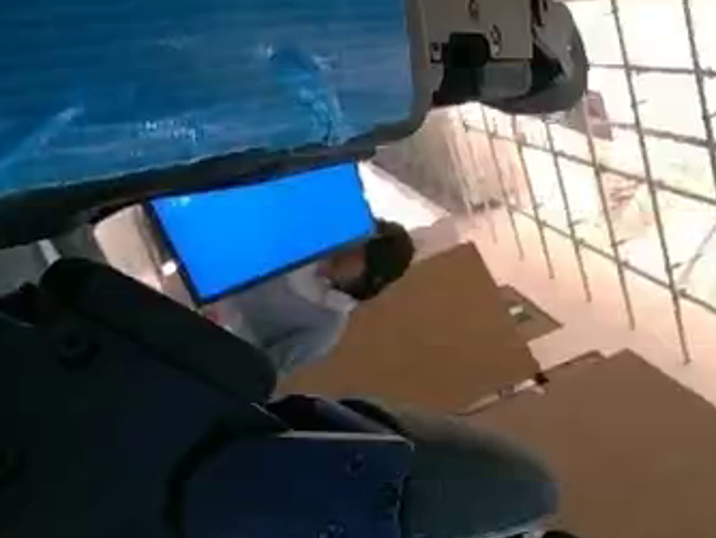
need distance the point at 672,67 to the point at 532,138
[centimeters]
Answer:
142.2 cm
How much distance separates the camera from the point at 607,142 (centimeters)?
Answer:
428.9 cm
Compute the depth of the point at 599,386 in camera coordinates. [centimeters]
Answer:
341.1 cm
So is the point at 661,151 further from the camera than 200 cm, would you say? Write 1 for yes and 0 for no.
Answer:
1
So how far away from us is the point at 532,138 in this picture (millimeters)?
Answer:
4950 mm
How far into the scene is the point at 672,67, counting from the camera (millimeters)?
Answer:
3569 mm
